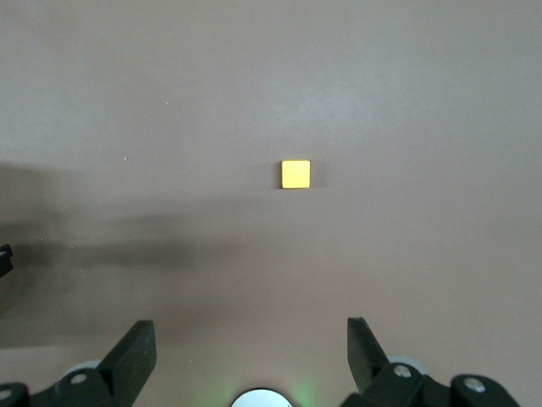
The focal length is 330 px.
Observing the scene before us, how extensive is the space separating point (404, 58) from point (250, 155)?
13.59 inches

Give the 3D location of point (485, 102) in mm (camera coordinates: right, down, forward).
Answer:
(412, -199, 630)

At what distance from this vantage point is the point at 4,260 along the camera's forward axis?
596 mm

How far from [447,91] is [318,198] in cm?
32.3

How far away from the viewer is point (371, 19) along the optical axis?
1.978ft

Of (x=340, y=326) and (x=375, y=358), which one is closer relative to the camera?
(x=375, y=358)

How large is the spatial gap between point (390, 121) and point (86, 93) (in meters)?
0.591

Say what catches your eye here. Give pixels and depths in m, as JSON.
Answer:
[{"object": "block", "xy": [296, 173], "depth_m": 0.631}]

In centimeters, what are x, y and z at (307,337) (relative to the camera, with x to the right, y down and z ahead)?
(7.6, 29.0, 71.8)

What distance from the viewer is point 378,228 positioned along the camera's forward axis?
26.57 inches

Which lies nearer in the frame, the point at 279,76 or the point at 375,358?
the point at 375,358

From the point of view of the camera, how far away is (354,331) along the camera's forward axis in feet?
0.461

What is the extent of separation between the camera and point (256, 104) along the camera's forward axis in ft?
2.071

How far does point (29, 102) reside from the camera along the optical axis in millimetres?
629

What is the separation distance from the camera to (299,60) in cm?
61.6

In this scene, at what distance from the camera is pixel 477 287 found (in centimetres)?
69.8

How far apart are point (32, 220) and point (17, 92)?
25.1 cm

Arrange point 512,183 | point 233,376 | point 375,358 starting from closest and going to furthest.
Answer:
point 375,358 < point 512,183 < point 233,376
